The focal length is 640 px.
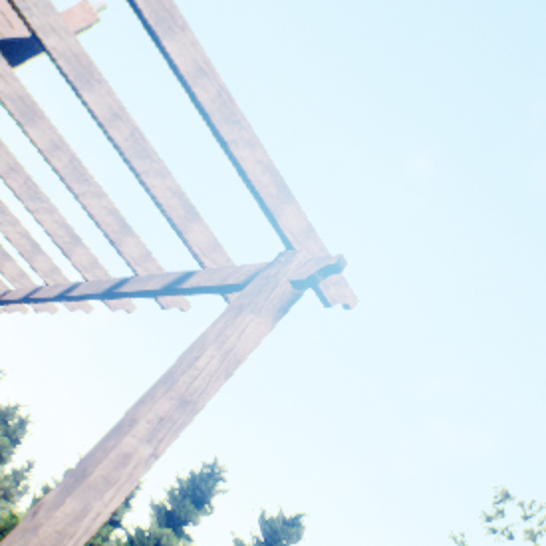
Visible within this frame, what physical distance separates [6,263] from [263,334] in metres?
4.09

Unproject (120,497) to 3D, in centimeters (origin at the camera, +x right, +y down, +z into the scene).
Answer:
(-53, 80, 233)

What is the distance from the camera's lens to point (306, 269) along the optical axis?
2838mm

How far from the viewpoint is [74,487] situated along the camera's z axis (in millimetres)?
2261

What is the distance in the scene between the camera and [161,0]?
8.52 ft

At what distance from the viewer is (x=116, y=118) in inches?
131

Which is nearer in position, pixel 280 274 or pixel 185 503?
pixel 280 274

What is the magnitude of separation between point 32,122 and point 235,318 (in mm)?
2020

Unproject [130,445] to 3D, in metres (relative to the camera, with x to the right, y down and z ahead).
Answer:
(-0.50, 0.62, 2.36)

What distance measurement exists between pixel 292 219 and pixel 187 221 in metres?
0.81

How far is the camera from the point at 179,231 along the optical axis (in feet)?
11.5

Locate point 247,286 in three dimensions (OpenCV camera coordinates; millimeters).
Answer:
(-103, 64, 2903)

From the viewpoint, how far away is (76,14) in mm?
17612

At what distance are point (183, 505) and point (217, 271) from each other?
137 ft

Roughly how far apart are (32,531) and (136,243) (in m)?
2.30

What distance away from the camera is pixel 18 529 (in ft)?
7.34

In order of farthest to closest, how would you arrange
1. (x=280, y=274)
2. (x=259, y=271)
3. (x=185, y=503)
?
(x=185, y=503)
(x=259, y=271)
(x=280, y=274)

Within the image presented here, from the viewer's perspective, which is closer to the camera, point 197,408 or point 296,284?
point 197,408

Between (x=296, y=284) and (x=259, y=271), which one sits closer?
(x=296, y=284)

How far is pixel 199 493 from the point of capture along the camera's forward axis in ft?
141

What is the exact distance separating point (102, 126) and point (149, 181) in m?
0.36

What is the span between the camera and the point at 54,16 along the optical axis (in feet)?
10.4

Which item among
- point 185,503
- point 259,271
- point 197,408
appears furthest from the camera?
point 185,503
